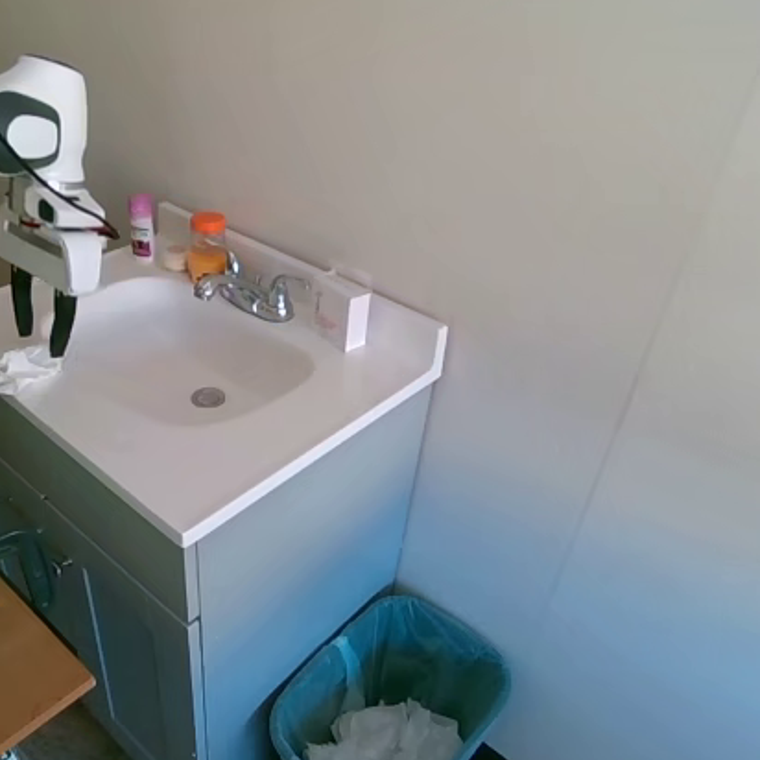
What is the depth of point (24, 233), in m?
0.920
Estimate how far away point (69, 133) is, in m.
0.843
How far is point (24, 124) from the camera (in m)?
0.769
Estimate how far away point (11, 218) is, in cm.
93.2
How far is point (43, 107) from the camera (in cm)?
78.5
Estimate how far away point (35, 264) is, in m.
0.908
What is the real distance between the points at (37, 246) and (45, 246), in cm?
1.4
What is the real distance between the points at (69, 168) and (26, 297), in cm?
19.8
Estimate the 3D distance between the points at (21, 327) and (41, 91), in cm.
31.7
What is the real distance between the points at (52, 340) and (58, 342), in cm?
0.7
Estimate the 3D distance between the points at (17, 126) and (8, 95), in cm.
3.1
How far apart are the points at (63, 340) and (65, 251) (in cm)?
13.3
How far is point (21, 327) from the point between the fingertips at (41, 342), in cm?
4.2
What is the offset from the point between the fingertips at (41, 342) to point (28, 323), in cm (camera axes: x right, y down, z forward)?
-2.5, -2.7, 2.1
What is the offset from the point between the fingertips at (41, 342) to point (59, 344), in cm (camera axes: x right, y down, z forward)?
3.6, 0.5, -3.6
